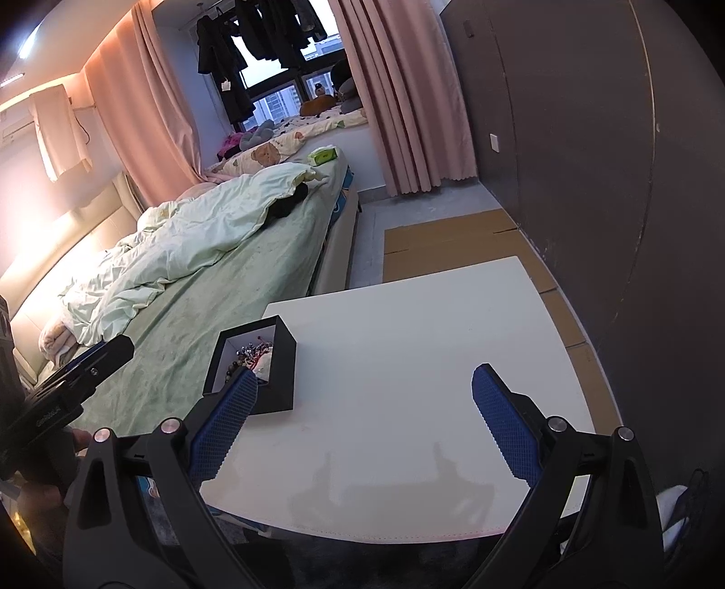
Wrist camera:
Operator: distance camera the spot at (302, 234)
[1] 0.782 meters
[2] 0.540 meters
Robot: [1]
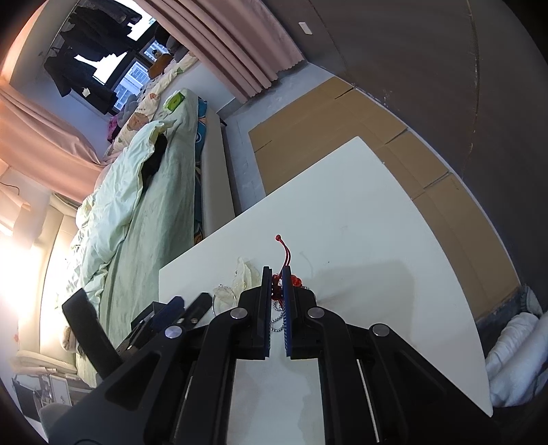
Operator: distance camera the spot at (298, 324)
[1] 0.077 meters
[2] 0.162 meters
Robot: [1]
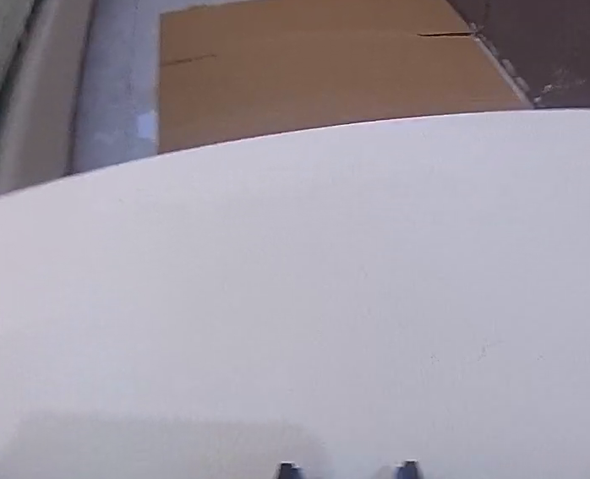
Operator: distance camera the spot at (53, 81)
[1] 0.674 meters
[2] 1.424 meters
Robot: [1]
